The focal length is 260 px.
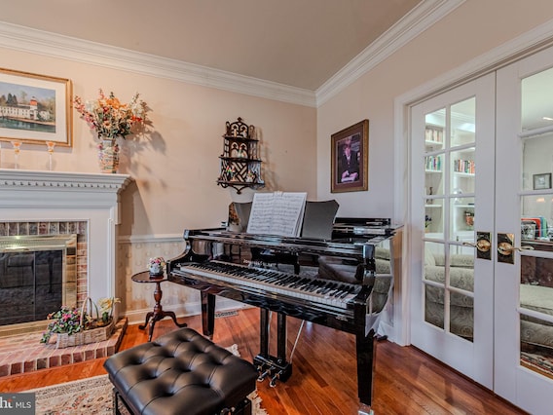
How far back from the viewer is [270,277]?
171cm

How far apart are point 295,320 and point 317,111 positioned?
272 centimetres

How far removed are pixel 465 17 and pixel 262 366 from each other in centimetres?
284

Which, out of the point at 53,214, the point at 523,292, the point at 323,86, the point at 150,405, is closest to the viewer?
the point at 150,405

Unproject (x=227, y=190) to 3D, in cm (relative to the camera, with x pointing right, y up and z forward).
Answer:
(-61, 21, 323)

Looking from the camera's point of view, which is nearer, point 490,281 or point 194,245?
point 490,281

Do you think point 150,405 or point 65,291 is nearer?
point 150,405

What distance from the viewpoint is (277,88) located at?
3391 millimetres

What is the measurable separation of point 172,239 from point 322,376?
2.04 m

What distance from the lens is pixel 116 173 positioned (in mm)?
2594

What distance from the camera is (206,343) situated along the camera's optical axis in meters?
1.47

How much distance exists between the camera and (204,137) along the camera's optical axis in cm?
313

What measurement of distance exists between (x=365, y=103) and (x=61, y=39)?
3035 mm

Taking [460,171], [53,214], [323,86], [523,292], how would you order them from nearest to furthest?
[523,292]
[460,171]
[53,214]
[323,86]

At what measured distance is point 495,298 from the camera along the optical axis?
1694mm

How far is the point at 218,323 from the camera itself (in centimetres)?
277

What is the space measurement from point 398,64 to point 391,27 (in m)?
0.31

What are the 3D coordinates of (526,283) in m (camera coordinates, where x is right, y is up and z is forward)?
(1.51, -0.46, 1.56)

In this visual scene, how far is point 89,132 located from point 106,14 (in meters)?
1.09

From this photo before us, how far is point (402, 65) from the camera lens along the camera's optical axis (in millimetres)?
2295

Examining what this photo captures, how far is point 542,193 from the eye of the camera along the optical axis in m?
1.49

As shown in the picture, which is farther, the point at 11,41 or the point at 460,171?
the point at 11,41

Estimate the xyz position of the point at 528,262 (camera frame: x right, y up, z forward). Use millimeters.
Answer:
(1517, -332, 1562)
